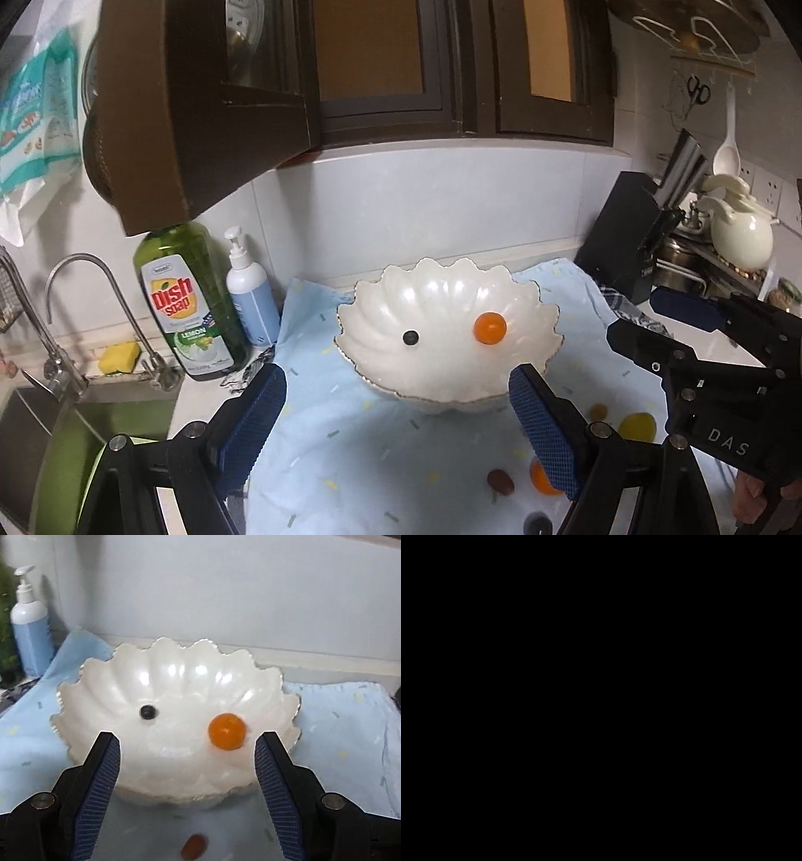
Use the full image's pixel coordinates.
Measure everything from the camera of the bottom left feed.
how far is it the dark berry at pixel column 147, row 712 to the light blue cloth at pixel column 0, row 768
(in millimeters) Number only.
207
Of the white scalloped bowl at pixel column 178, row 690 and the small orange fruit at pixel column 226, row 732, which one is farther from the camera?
white scalloped bowl
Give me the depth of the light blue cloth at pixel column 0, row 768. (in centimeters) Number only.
33.3
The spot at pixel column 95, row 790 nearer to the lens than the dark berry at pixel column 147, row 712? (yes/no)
Yes.
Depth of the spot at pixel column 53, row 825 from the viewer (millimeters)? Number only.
73
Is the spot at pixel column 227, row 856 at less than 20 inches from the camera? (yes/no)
Yes.
